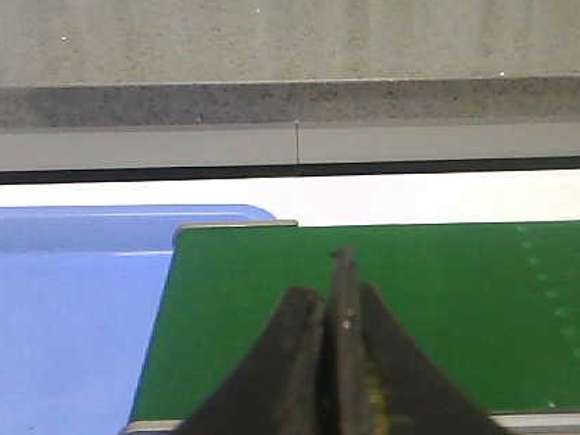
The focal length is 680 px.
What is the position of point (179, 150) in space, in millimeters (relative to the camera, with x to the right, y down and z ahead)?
(-99, -60, 614)

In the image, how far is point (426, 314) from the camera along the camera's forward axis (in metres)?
0.374

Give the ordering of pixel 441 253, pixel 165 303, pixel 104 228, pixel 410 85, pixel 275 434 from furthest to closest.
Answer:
pixel 410 85
pixel 104 228
pixel 441 253
pixel 165 303
pixel 275 434

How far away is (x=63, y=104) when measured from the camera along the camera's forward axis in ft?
1.916

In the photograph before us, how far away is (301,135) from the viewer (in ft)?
1.974

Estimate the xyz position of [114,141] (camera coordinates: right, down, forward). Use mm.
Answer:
(-155, -68, 608)

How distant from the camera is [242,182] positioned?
0.624 meters

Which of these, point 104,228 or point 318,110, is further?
point 318,110

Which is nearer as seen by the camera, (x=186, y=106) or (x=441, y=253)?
(x=441, y=253)

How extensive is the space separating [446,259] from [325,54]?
27.7 cm

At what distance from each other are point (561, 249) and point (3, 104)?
17.94 inches

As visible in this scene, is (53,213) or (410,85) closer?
(53,213)

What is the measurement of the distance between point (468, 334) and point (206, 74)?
336 millimetres

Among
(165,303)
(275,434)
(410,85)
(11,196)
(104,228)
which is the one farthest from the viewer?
(11,196)

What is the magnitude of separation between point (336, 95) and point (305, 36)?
111 mm

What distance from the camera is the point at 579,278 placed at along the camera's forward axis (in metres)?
0.391

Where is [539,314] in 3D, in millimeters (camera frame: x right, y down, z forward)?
(135, 53, 368)

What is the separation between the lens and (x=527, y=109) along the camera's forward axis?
1.883ft

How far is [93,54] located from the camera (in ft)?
2.060

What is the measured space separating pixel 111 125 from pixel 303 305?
520mm

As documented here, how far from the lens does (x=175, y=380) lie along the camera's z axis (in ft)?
1.130

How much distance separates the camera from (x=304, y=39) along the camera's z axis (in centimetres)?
65.3

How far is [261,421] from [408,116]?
1.745ft
